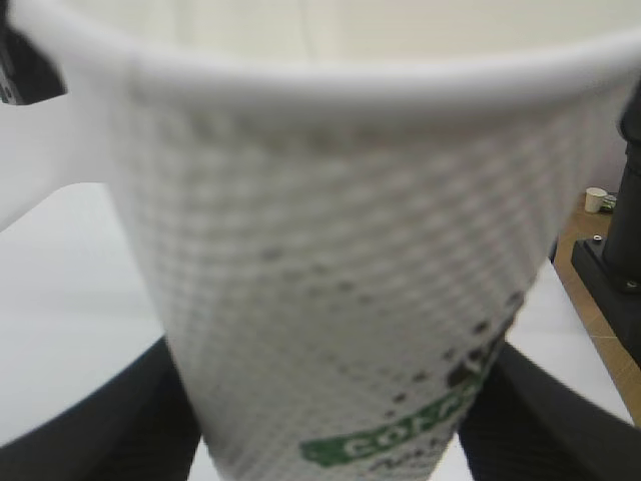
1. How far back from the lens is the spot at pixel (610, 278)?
~39.1 cm
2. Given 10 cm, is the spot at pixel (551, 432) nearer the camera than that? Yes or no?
yes
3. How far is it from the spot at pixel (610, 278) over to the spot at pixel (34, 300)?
~49.0 cm
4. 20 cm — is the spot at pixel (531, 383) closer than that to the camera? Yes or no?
yes
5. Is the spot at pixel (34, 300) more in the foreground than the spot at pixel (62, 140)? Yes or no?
yes
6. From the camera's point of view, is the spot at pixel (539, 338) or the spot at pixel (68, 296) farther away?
the spot at pixel (68, 296)
